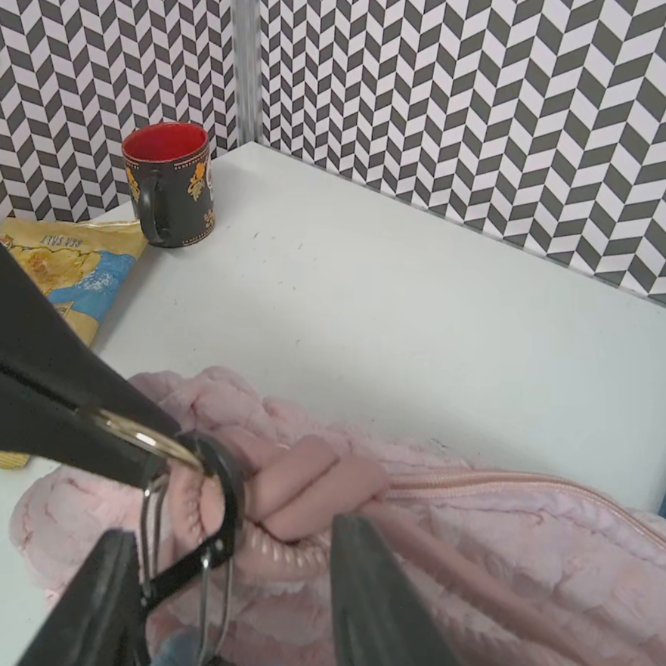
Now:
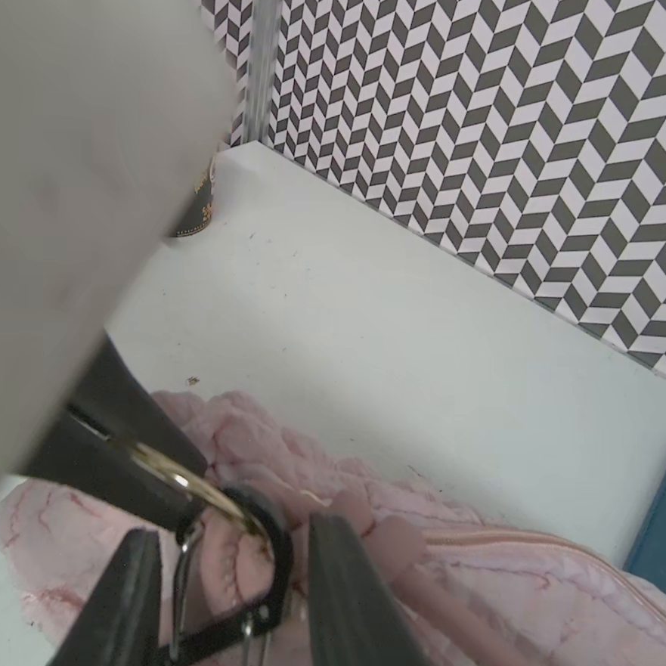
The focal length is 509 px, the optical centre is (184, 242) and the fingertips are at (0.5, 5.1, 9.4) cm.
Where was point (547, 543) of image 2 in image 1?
[538, 482]
